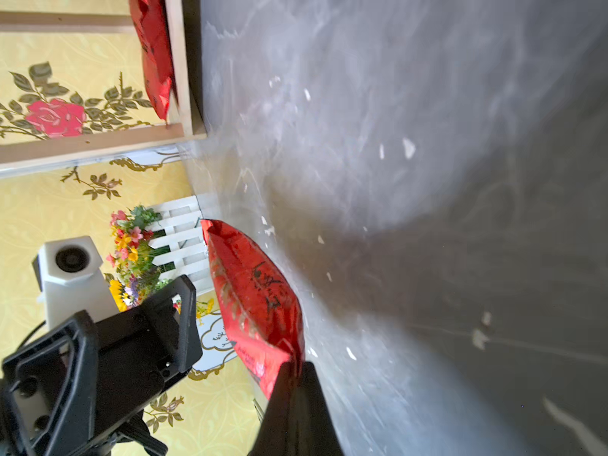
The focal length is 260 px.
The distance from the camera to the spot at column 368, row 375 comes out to 12 centimeters.
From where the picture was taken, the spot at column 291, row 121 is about 13 centimeters away.
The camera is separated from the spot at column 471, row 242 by 7 centimeters.
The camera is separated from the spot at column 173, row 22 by 19 centimeters.
